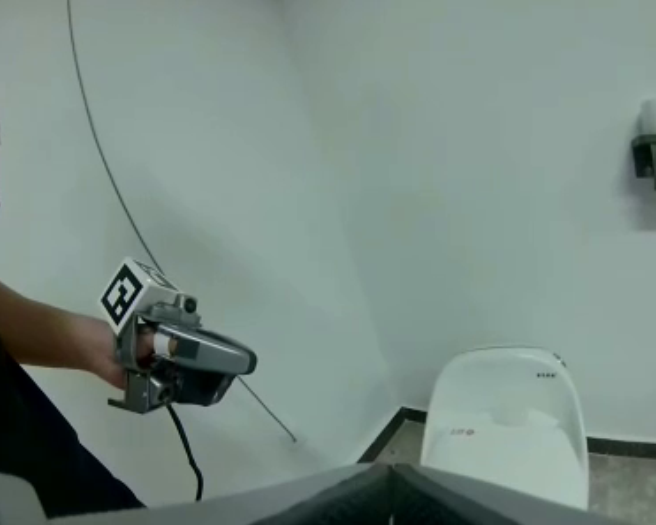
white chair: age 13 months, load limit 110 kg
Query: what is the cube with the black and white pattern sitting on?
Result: it's on top of the grey device at the person's hand.
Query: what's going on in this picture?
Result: someone's arm reaches in from the left with a grey handheld device that has a black and white marker cube on it, in a plain room with pale walls and a white chair.
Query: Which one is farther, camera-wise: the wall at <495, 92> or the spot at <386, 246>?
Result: spot at <386, 246>
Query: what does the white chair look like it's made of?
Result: it looks like plastic.
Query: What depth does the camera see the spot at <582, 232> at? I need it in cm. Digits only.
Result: 55.1
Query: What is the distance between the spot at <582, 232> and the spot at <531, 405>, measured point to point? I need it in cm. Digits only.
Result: 51.4
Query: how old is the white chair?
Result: it's 13 months old.
